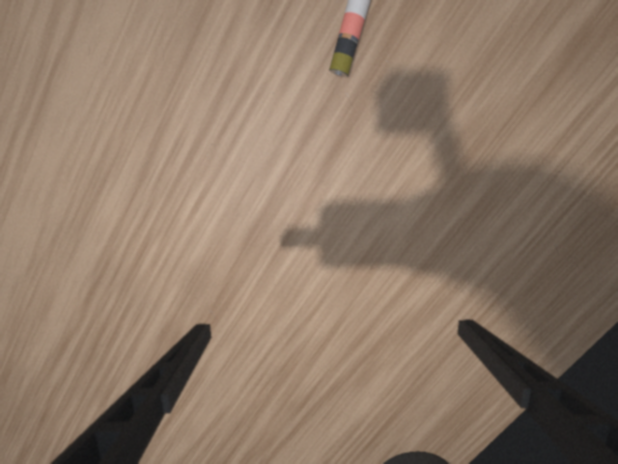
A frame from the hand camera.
* **estimated depth of the spot at column 283, row 239:** 10.0 in.
* **the spot at column 311, row 425 range from camera:** 12.2 in.
* **viewer distance to the battery located at column 349, row 37:** 7.9 in.
* **measured depth of the spot at column 228, row 256:** 10.2 in.
* **farthest of the spot at column 94, row 64 and the spot at column 422, row 371:** The spot at column 422, row 371.
* **the spot at column 468, row 387 farther than the spot at column 348, row 83 by:** 2.9 in.
* **real distance the spot at column 422, row 371 to the battery located at column 349, row 37:** 11.4 in.
